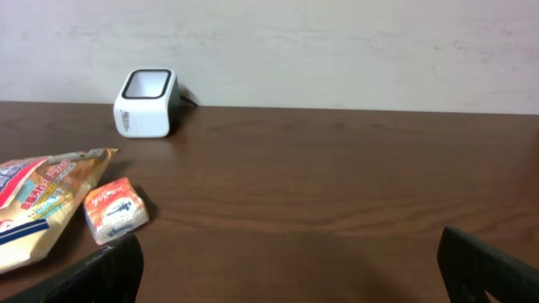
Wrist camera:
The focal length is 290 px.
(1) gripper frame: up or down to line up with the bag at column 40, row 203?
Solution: Down
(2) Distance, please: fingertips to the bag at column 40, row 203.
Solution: Around 30.8 cm
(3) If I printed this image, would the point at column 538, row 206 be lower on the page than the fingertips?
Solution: No
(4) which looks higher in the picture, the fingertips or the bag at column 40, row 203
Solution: The bag at column 40, row 203
